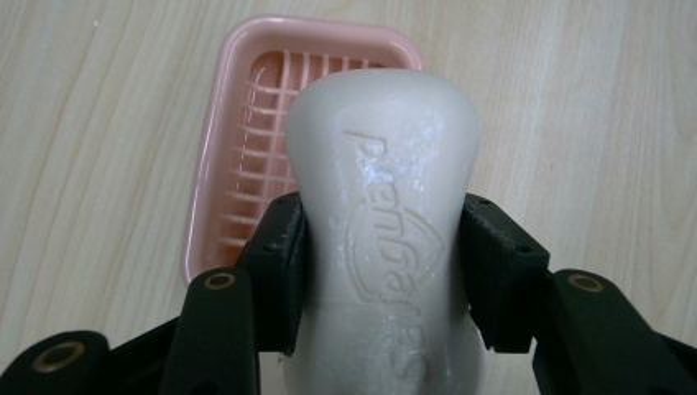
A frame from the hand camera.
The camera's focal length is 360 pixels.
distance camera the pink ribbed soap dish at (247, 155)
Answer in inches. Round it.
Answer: 6in
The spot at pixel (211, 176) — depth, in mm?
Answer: 143mm
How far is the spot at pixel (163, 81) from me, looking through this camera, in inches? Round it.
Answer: 7in
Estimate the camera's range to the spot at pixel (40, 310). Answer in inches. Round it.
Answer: 7in
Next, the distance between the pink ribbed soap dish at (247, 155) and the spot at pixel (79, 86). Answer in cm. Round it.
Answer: 10cm
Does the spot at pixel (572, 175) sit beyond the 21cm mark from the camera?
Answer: no
